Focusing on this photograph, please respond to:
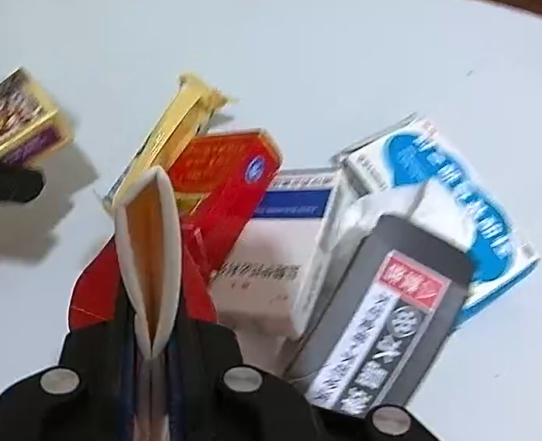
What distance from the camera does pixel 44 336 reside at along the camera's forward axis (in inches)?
8.72

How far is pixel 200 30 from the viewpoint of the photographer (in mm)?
374

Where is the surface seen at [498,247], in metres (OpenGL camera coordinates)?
(0.118, -0.016, -0.225)

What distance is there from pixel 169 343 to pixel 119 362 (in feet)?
0.04

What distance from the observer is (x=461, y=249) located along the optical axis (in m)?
0.18

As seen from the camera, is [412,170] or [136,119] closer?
[412,170]

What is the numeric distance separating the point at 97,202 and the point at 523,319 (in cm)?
25.2

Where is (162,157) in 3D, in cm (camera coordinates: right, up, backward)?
(-5.8, 3.3, -24.9)

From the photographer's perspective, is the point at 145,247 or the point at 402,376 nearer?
the point at 145,247

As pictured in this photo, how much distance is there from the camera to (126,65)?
1.143ft

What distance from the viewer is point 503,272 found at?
21.8 centimetres

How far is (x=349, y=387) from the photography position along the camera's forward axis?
0.18 meters

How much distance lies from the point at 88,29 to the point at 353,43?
0.770ft

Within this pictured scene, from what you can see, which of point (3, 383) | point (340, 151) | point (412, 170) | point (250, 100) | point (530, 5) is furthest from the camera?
point (530, 5)

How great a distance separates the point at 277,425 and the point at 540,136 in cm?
31.0

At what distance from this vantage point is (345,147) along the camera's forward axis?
0.29 m

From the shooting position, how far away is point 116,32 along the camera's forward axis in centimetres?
37.7

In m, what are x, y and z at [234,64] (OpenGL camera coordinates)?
(-0.025, 0.116, -0.344)

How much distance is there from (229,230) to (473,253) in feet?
0.40

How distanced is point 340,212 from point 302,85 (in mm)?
131

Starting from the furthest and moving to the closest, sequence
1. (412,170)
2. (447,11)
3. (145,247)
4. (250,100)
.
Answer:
(447,11)
(250,100)
(412,170)
(145,247)

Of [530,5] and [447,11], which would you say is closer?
[447,11]

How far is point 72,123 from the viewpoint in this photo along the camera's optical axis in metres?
0.31
